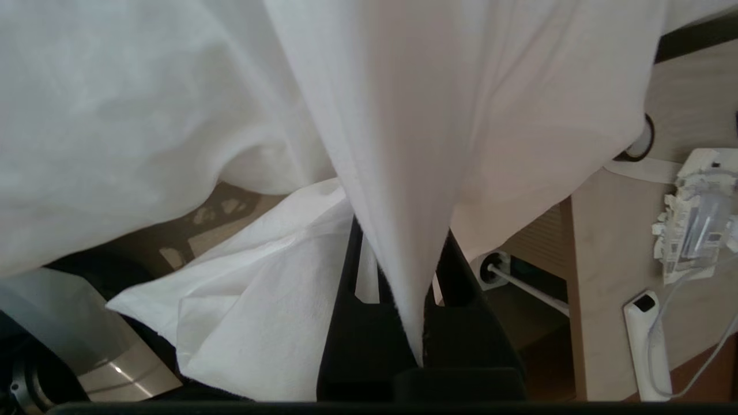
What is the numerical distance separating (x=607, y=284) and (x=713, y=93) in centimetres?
27.9

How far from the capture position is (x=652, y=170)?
1.532 ft

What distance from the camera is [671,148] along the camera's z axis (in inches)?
18.47

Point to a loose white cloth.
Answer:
(248,312)

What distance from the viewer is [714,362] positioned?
66.3 cm

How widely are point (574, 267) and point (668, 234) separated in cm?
14.3

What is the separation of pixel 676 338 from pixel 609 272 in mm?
217

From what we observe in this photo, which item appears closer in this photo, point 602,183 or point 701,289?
point 602,183

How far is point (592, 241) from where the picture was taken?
45.9 cm

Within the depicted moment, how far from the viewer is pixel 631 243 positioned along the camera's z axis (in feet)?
1.589

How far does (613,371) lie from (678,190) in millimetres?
267

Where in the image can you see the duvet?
(461,86)

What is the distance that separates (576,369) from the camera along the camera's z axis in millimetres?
520

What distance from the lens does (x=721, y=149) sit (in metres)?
0.482

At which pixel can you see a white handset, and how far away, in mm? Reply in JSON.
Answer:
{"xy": [642, 340], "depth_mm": 508}

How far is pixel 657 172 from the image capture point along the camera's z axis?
1.543 ft

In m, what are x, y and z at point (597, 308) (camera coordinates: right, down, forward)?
(0.302, 0.131, 0.488)

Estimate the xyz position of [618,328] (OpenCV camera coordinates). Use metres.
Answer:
(0.348, 0.166, 0.512)

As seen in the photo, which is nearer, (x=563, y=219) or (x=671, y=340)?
(x=563, y=219)
